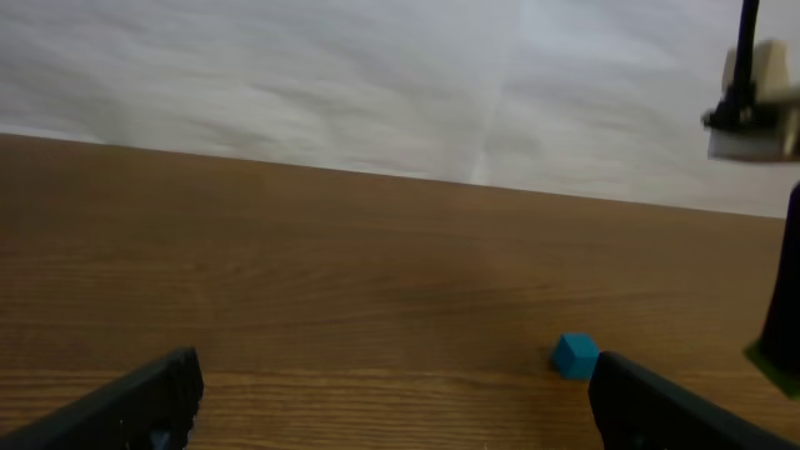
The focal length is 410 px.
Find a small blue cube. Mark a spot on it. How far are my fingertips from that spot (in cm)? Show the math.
Where the fingertips would meet: pixel (392, 376), depth ≈ 9.6 cm
Small blue cube: pixel (574, 356), depth ≈ 33.1 cm
Forward = object depth − fingertip depth = 33.1 − 9.6 = 23.5 cm
Right of the fingertips ≈ 15.0 cm
Down from the fingertips ≈ 7.2 cm
Distance = √(forward² + right² + down²) = √(23.5² + 15.0² + 7.2²) = 28.8 cm
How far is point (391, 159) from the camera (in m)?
0.634
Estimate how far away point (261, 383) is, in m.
0.288
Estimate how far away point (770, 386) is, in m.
0.376
